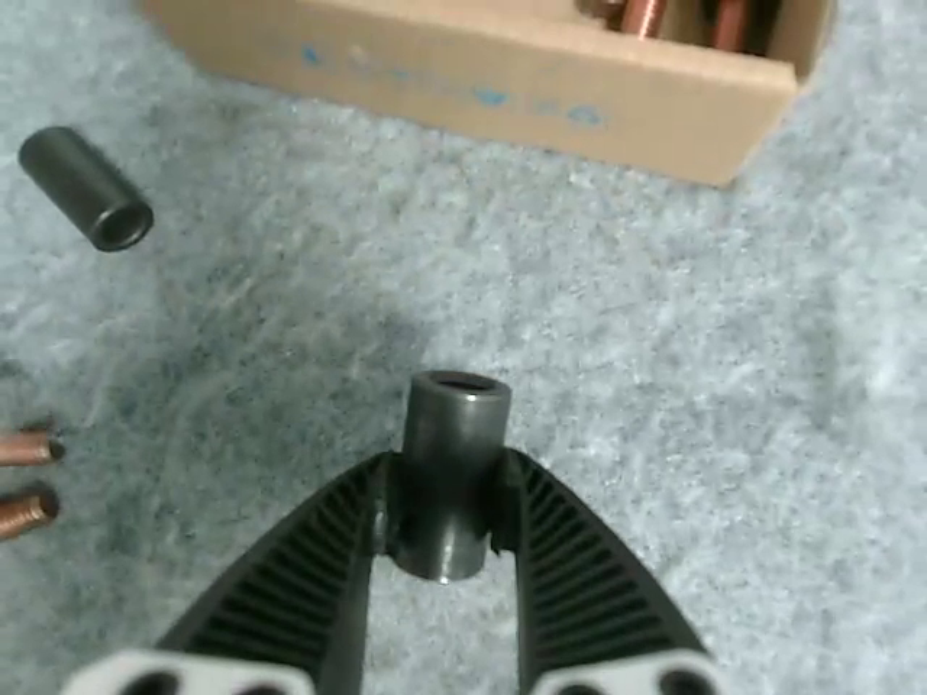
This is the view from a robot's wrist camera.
Query: What's the actual width across the loose sleeve at (87, 188)?
Result: 18 millimeters
Query: depth of the loose sleeve at (87, 188)
Result: 175 millimeters
Query: How much distance separates the camera from the box at (478, 74)?
Result: 146 millimeters
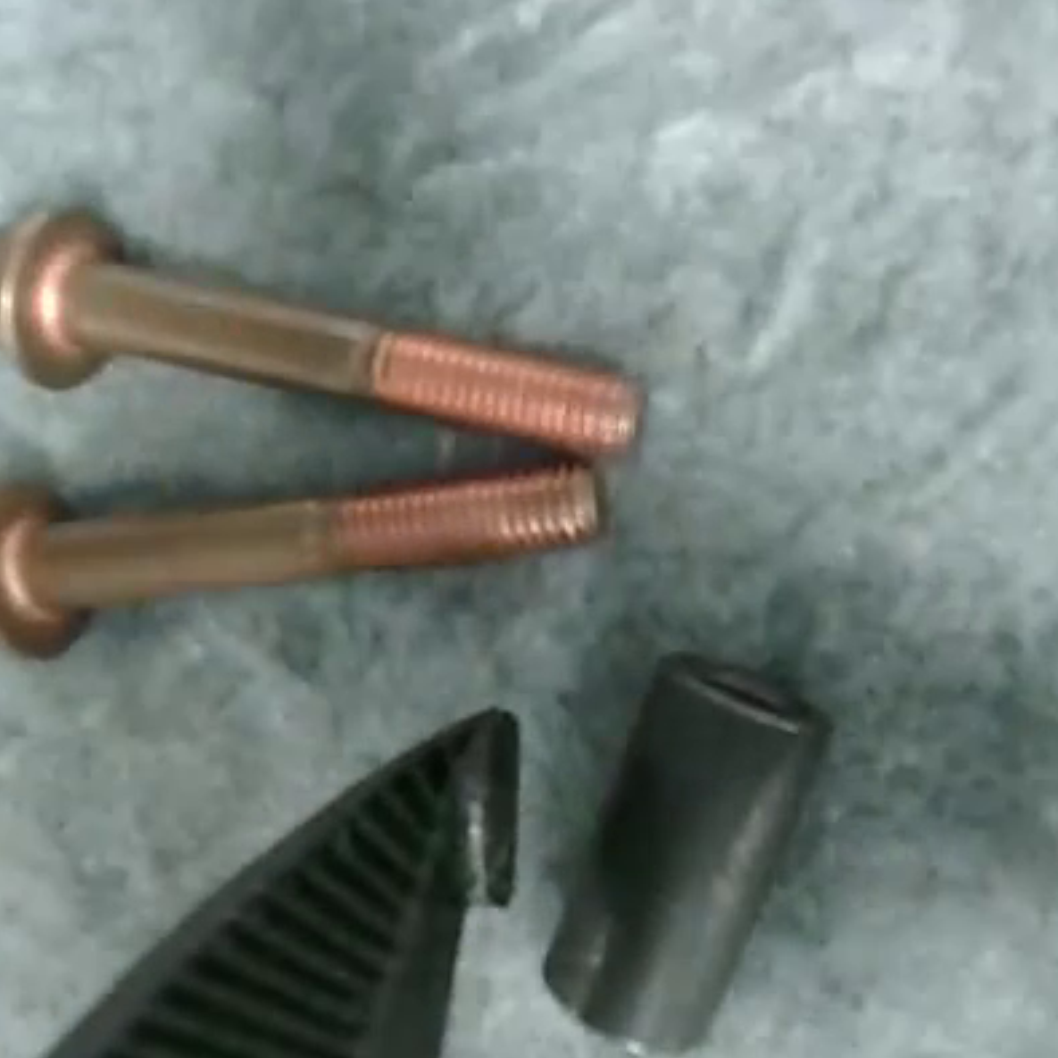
Query: What's the actual width across the short dark metal sleeve at (687, 845)?
Result: 18 millimeters
Query: depth of the short dark metal sleeve at (687, 845)
Result: 119 millimeters
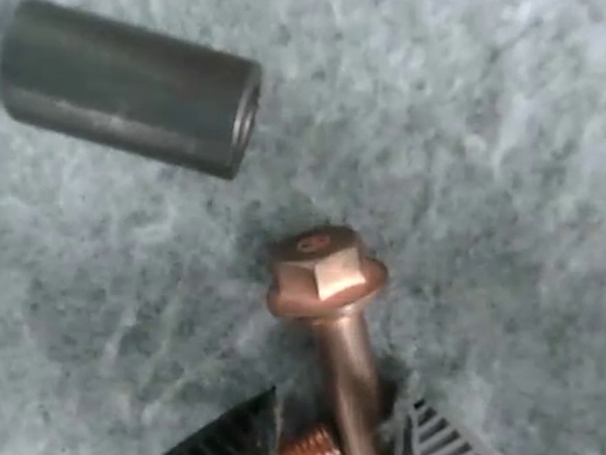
Query: depth of the copper bolt at (332, 280)
Result: 95 millimeters
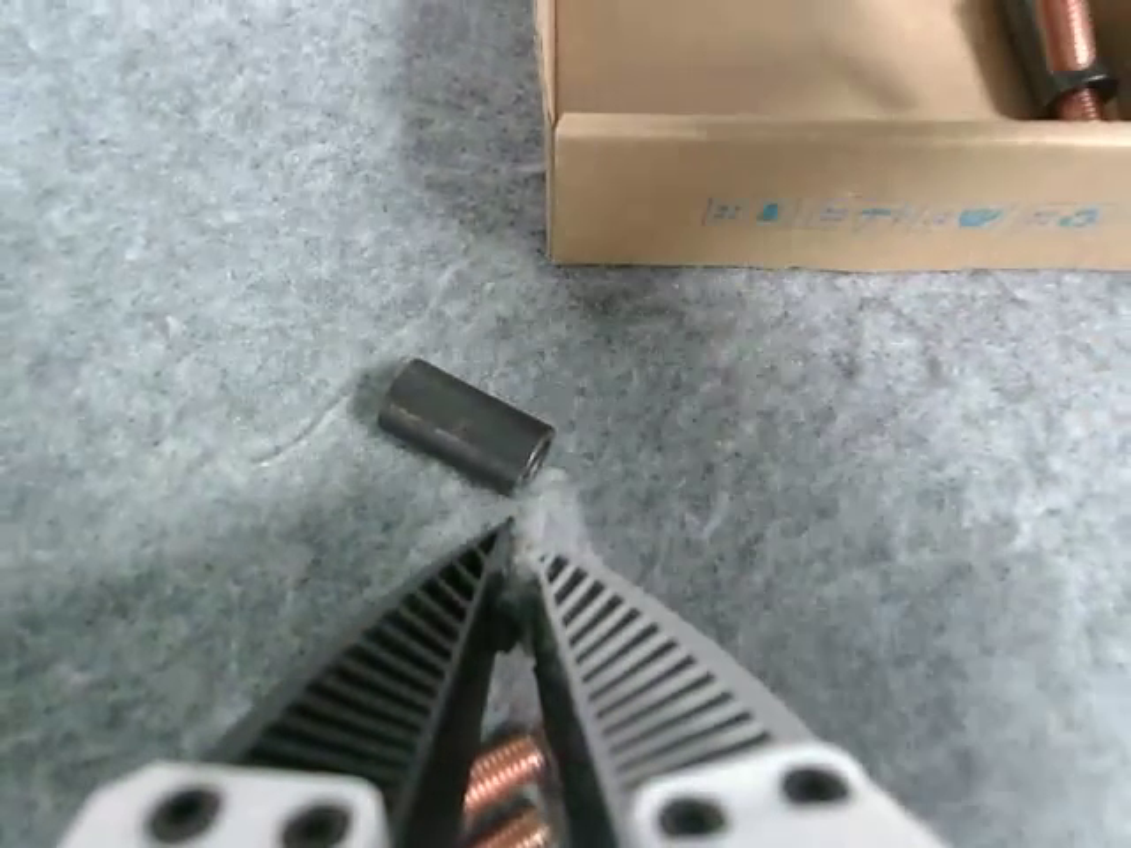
Query: depth of the loose sleeve at (469, 426)
Result: 162 millimeters
